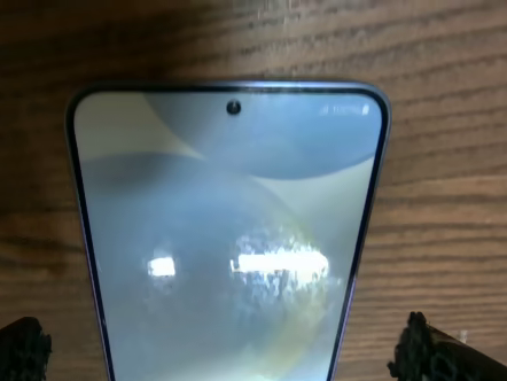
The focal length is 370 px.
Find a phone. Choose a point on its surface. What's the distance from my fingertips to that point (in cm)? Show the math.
Where the fingertips would meet: pixel (224, 339), depth ≈ 9.5 cm
Phone: pixel (225, 168), depth ≈ 9.1 cm
Forward = object depth - fingertip depth = 9.1 - 9.5 = -0.4 cm
Right of the fingertips ≈ 0.0 cm
Down from the fingertips ≈ -4.3 cm
Distance = sqrt(forward^2 + right^2 + down^2) = sqrt((-0.4)^2 + 0.0^2 + (-4.3)^2) = 4.3 cm
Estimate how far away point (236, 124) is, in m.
0.09
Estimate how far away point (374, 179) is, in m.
0.10
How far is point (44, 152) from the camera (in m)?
0.09
